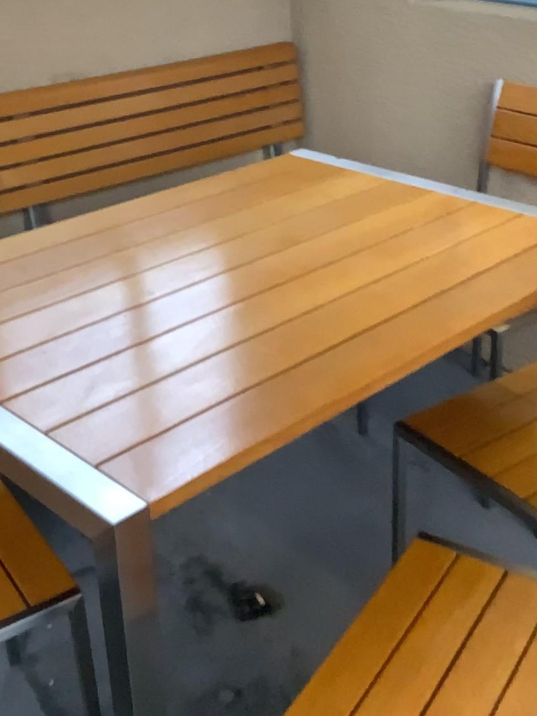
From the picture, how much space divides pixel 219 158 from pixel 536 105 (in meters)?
1.08

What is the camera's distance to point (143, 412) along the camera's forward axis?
1390mm

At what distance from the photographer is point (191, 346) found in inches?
61.3

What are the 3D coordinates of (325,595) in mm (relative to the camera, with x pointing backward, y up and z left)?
(-2144, -478, -117)

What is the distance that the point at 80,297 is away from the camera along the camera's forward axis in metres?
1.72

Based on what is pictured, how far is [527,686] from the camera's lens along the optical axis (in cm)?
132

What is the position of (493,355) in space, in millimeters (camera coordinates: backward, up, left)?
(-2344, 6, -514)

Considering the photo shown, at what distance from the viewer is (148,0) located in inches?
114

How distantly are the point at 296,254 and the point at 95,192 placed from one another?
123 cm

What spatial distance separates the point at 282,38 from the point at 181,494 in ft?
7.59

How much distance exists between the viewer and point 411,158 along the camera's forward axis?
9.75 ft

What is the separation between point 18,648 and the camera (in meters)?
2.03

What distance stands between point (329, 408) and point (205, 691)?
773mm

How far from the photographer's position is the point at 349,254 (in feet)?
6.04

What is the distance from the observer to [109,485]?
4.06ft

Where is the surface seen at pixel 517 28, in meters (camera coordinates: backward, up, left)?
(-2.53, 0.84, -0.63)
